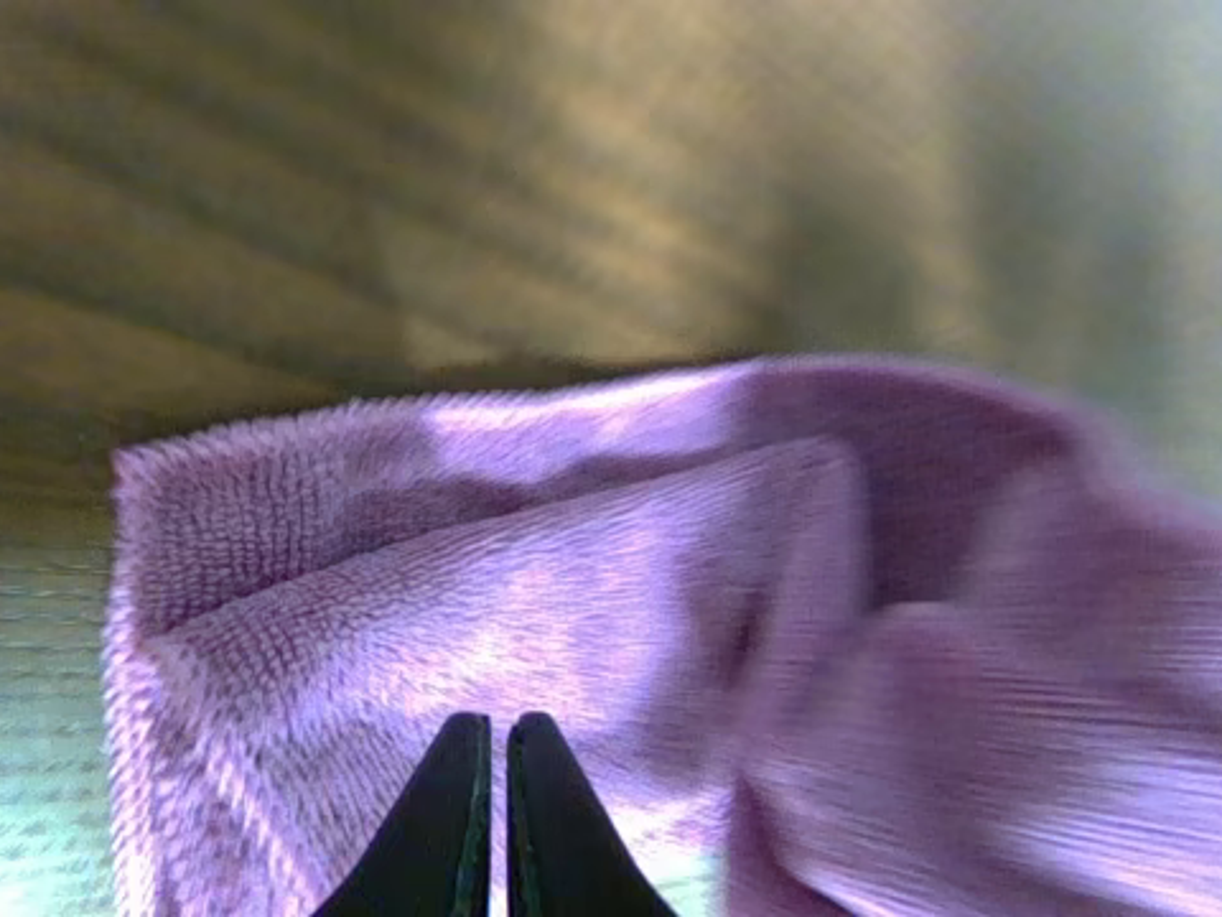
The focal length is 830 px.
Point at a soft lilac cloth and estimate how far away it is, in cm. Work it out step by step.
Position in the image: (902, 653)
Edges: (702, 370), (702, 852)
Apparent size = 852 - 370 = 482 px
Actual size ≈ 10.0 cm
Depth = focal length · actual size / apparent size = 830 · 10.0 / 482 = 17.2 cm
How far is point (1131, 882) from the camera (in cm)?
13.5
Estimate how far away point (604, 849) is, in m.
0.06
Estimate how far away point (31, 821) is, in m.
0.11
